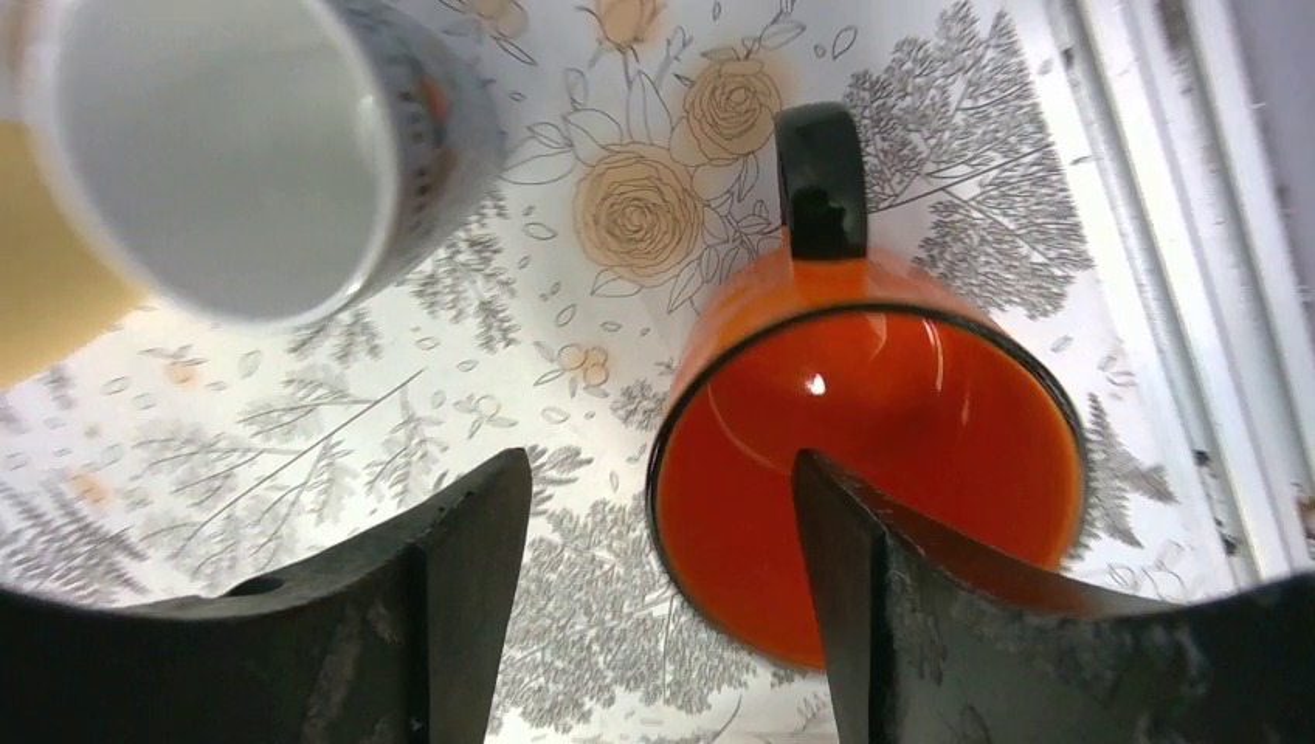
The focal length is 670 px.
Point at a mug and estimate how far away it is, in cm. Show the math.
Pixel: (272, 138)
Edge pixels: (41, 162), (498, 162)
Size in pixels = 498 − 41 = 457 px
Real size ≈ 10.5 cm
Depth = focal length × real size ÷ size in pixels = 670 × 10.5 ÷ 457 = 15.4 cm
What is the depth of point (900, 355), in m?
0.204
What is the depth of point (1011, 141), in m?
0.183
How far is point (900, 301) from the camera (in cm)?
11.8
